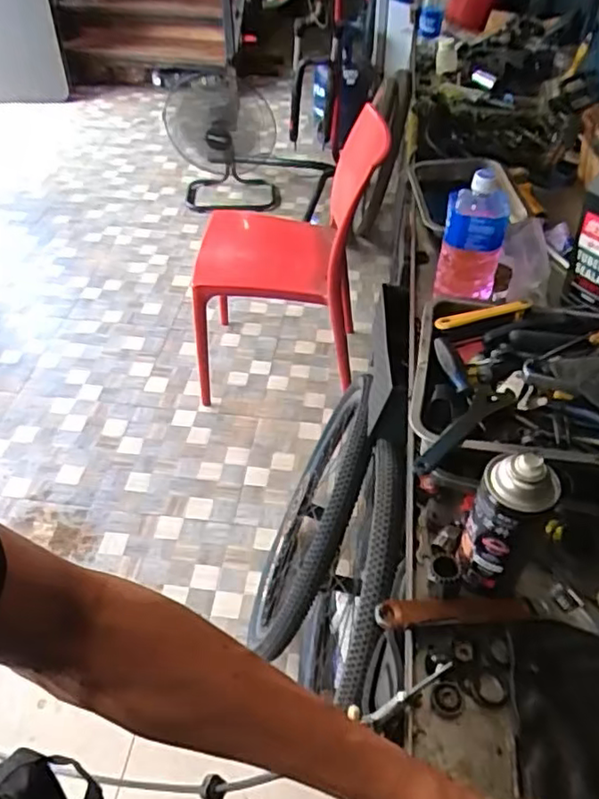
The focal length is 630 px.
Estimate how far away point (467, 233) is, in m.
0.855
